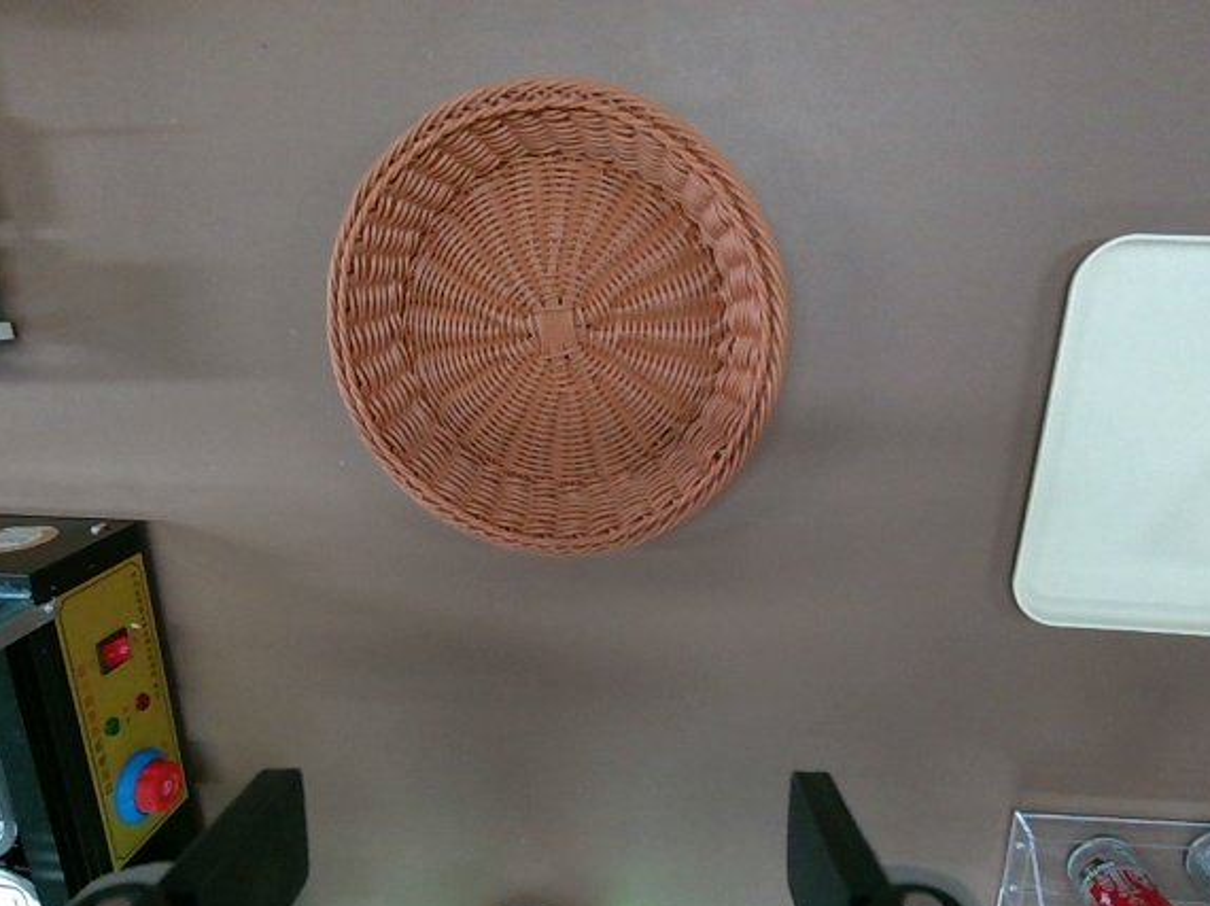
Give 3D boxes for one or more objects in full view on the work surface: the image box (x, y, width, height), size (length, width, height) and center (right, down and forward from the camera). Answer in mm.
1. round wicker basket: [329, 79, 459, 475]; [283, 281, 61]; [-30, -79, 548] mm

